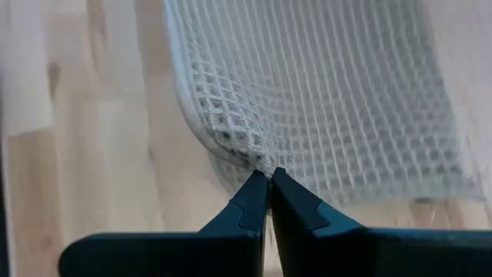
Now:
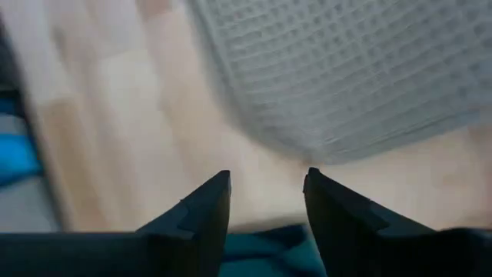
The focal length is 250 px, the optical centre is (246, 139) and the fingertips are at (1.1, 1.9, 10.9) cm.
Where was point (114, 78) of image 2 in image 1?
[105, 121]
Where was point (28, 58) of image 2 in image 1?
[12, 91]
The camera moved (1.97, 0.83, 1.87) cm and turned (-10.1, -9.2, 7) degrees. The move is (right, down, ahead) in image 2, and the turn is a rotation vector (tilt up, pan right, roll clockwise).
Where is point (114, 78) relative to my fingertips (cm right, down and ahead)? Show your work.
Same point in image 1: (105, 121)
Lens distortion: small
With the camera's turn undone = (105, 121) rotated by (10.1, 9.2, -7) degrees = (148, 93)
Shift in x = 148 - 114 = 34 px
Pixels from centre = 148 - 246 = -98 px
Depth = (focal length · move right - pixels from centre · move ahead) / shift = (250 · 1.97 - (-98) · 1.87) / 34 = (492.5 - (-183.26)) / 34 = 675.76 / 34 = 19.9 cm
Right of the camera = (x - centre x) · depth / focal length = (114 - 246) · 19.9 / 250 = -10.5 cm
Down from the camera = (y - centre y) · depth / focal length = (78 - 139) · 19.9 / 250 = -4.9 cm
Offset = (right, down, depth) - fingertips = (-10.5, -4.9, 19.9) - (1.1, 1.9, 10.9) = (-11.6, -6.8, 9.0) cm
If I closed now, would that point be between the fingertips? no
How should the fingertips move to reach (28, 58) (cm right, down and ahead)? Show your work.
Same point in image 1: (12, 91)
Lens distortion: small
With the camera's turn undone = (12, 91) rotated by (10.1, 9.2, -7) degrees = (65, 77)
Shift in x = 65 - 28 = 37 px
Pixels from centre = 65 - 246 = -181 px
Depth = (focal length · move right - pixels from centre · move ahead) / shift = (250 · 1.97 - (-181) · 1.87) / 37 = (492.5 - (-338.47)) / 37 = 830.97 / 37 = 22.5 cm
Right of the camera ≈ -19.8 cm
Down from the camera ≈ -7.3 cm
Offset = (right, down, depth) - fingertips = (-19.8, -7.3, 22.5) - (1.1, 1.9, 10.9) = (-20.9, -9.2, 11.6) cm
If I closed now, would that point be between the fingertips? no
